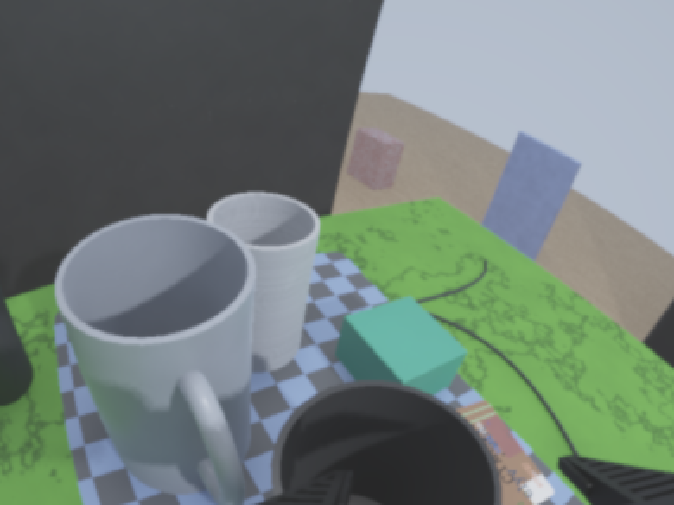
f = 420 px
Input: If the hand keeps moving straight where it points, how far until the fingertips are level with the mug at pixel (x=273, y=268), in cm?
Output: Roughly 8.1 cm.
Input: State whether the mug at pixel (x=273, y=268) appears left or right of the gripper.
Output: Left!
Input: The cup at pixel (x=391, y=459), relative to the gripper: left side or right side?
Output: Hmm, left.
